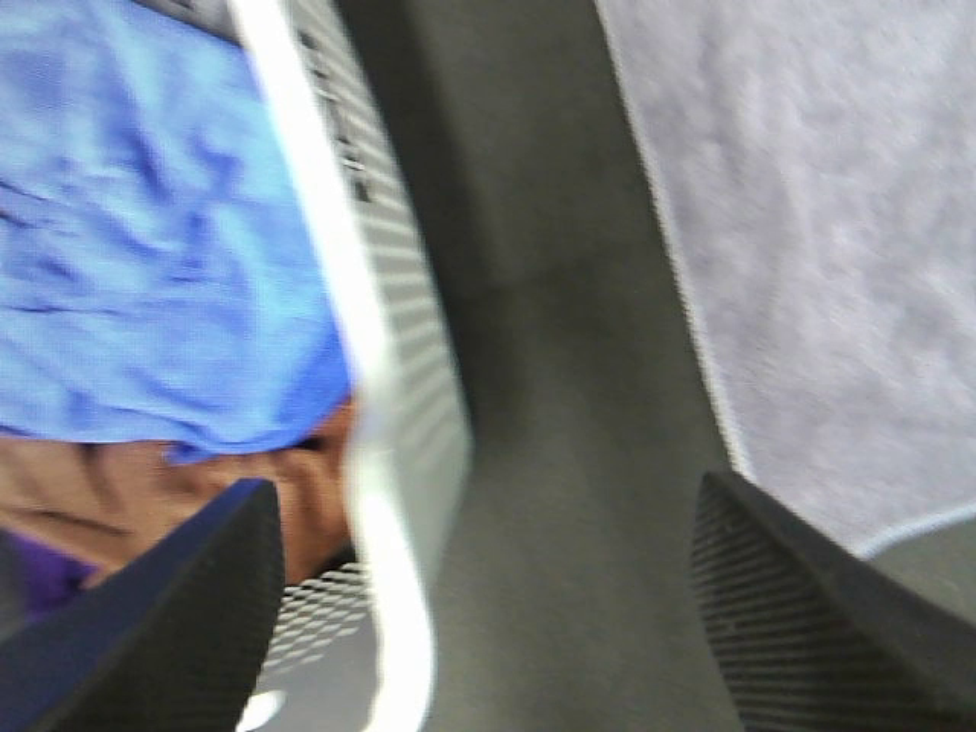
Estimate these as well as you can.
- How much reach is still needed along the approach axis to get level with the bright blue cloth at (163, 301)?
[A] 0.065 m
[B] 0.191 m
[C] 0.038 m
[D] 0.111 m
- [B]
- L/R offset to the bright blue cloth from the tips?
[A] left by 0.127 m
[B] right by 0.127 m
- [A]
